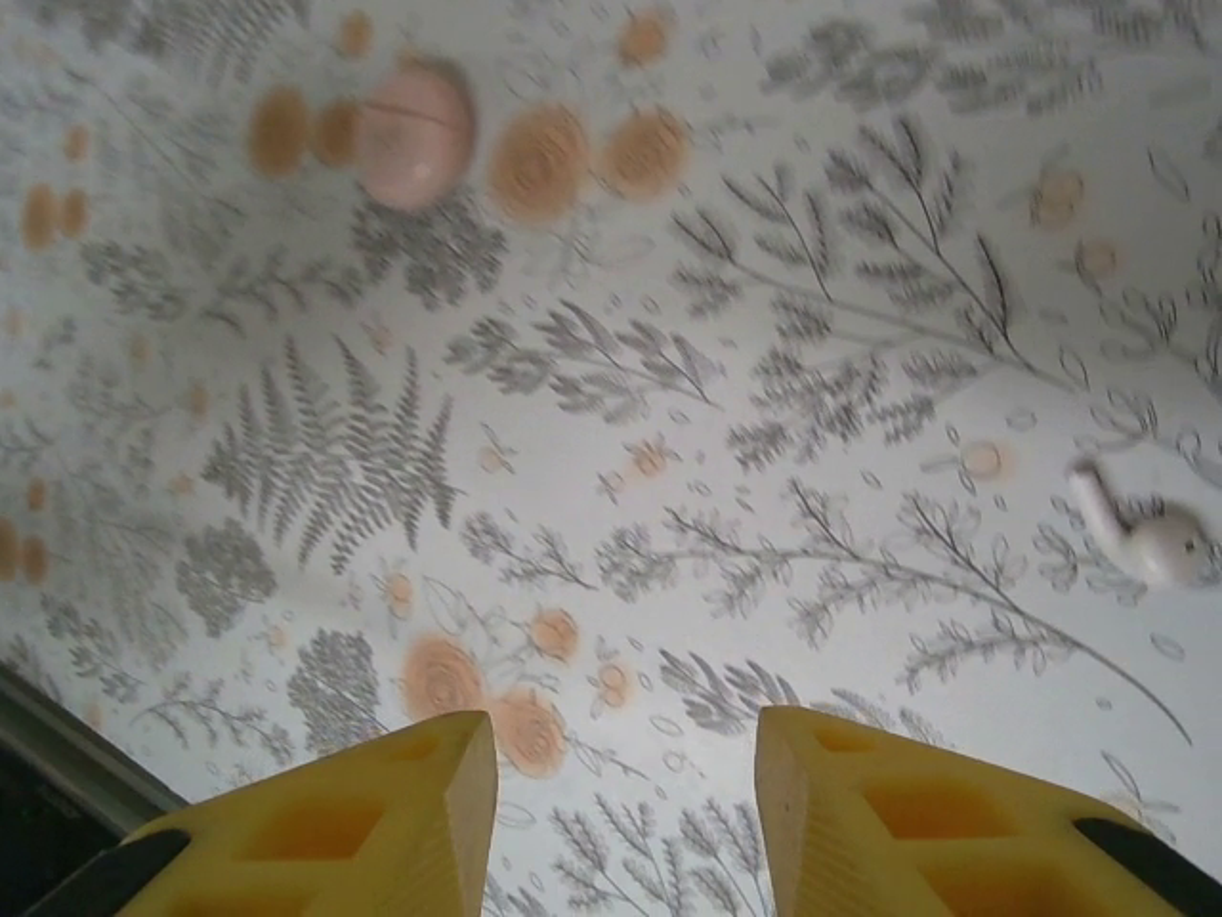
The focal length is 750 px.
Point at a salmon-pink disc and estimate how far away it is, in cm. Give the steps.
Location: (413, 128)
Opposite edges: (415, 65), (415, 209)
Span in the image = 209 - 65 = 144 px
Actual span ≈ 5.0 cm
Distance = focal length * actual span / span in the image = 750 * 5.0 / 144 = 26.0 cm
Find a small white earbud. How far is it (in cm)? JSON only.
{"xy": [1165, 549], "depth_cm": 17.1}
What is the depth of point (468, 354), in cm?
27.5
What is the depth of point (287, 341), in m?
0.325
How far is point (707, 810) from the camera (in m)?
0.229
